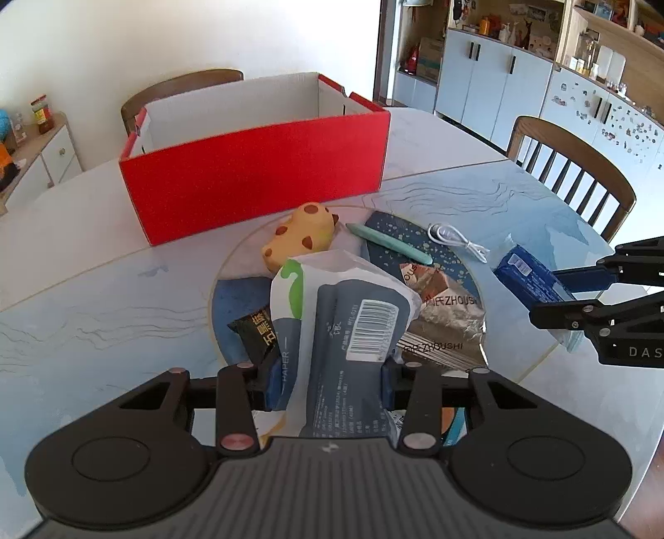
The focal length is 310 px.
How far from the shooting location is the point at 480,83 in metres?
1.781

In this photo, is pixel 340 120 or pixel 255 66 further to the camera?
pixel 255 66

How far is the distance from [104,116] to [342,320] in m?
1.224

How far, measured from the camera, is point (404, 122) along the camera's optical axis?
564mm

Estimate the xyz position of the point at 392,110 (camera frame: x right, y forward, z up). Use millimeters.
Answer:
(146, 610, 365)

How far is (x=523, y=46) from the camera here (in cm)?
146.0

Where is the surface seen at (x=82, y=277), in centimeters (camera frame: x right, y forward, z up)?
(-27.6, 27.0, -0.3)

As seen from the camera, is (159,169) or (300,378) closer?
(300,378)

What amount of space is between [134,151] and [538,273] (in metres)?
0.390

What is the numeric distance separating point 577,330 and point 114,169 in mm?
645

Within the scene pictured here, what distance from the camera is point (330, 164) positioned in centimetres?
32.0

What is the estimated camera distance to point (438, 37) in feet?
6.607

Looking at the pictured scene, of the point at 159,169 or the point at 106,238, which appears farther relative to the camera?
the point at 106,238

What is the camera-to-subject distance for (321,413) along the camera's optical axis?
120 millimetres

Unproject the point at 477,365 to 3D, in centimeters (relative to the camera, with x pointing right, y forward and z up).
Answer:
(10.9, 20.1, -6.6)

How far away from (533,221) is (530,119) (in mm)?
613

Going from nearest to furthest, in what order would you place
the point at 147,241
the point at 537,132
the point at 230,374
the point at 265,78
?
1. the point at 230,374
2. the point at 147,241
3. the point at 265,78
4. the point at 537,132

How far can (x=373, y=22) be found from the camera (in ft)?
3.207

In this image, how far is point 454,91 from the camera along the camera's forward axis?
80.45 inches

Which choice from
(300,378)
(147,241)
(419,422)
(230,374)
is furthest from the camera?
(147,241)

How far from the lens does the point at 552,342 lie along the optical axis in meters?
0.234

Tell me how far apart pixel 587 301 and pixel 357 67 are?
4.421 feet

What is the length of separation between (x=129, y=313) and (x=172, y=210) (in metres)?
0.112
